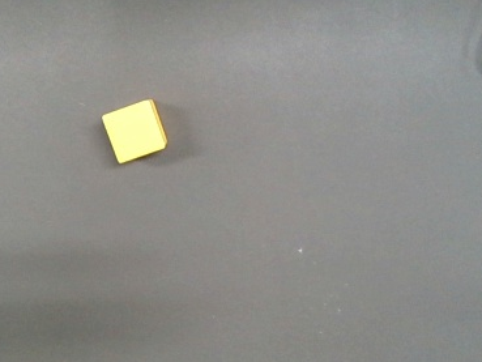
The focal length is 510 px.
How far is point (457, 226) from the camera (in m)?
0.554
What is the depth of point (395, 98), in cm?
52.7
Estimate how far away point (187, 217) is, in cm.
56.1
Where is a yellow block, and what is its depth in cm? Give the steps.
Position in the image: (133, 126)
Edges: (109, 140), (160, 122)
Span in pixels = sqrt((160 - 109)**2 + (140 - 122)**2) = 54 px
Actual span ~ 5.3 cm
Depth = focal length * actual span / span in pixels = 510 * 5.3 / 54 = 50.1 cm
